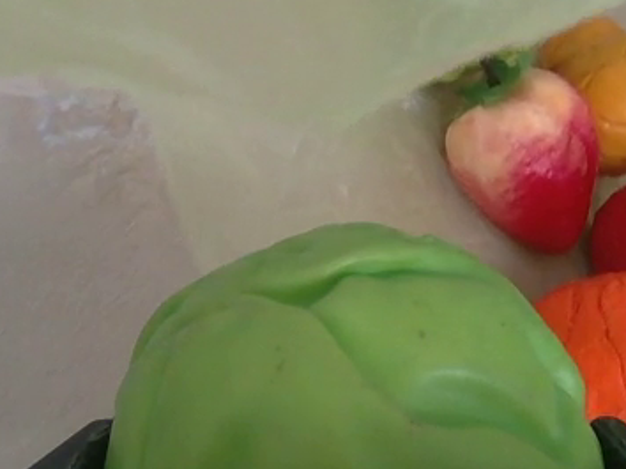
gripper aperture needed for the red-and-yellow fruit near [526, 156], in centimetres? 5.3 centimetres.
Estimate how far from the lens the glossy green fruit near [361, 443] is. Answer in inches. 2.6 inches.
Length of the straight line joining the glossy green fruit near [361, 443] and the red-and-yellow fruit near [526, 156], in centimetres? 20.0 centimetres.
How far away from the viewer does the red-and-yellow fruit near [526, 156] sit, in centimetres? 25.0 centimetres.
